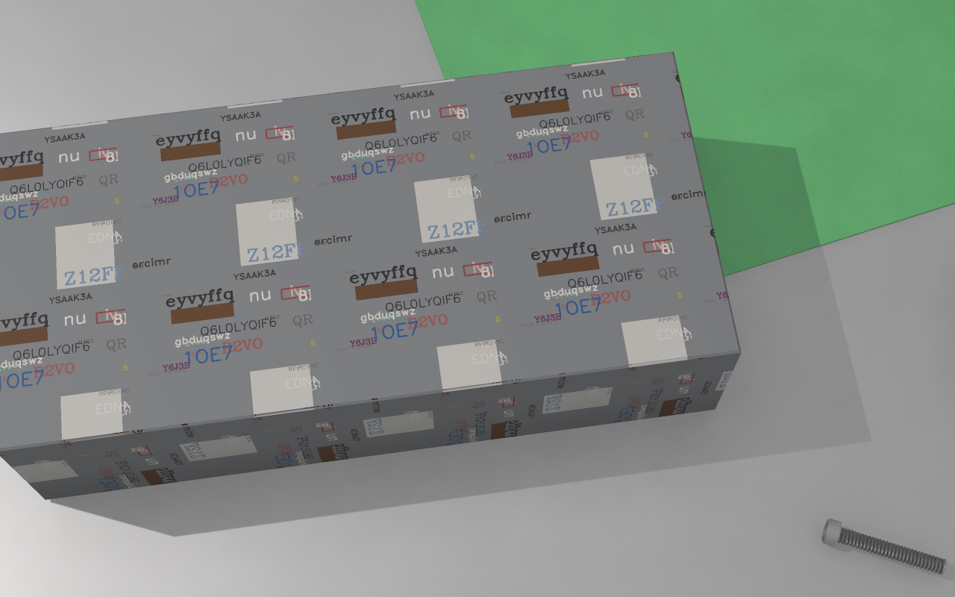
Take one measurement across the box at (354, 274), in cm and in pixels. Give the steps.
True span ≈ 13.2 cm
Edge pixels: (332, 92), (377, 455)
Span in pixels = sqrt((377 - 332)^2 + (455 - 92)^2) = 366 px
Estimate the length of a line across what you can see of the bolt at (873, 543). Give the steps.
True span ≈ 4.4 cm
Edge pixels: (824, 530), (945, 564)
Span in pixels = sqrt((945 - 824)^2 + (564 - 530)^2) = 126 px
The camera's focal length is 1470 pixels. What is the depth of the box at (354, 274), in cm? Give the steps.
Distance = focal length * true span / span in pixels = 1470 * 13.2 / 366 = 53.0 cm
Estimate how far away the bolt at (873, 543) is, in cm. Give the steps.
Distance = focal length * true span / span in pixels = 1470 * 4.4 / 126 = 51.3 cm
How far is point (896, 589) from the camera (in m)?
0.524
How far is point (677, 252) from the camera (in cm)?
50.7
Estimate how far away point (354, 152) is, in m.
0.522
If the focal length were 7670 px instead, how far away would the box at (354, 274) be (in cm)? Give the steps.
Distance = focal length * true span / span in pixels = 7670 * 13.2 / 366 = 276.6 cm
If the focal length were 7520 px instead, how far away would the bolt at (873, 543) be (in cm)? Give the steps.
Distance = focal length * true span / span in pixels = 7520 * 4.4 / 126 = 262.6 cm
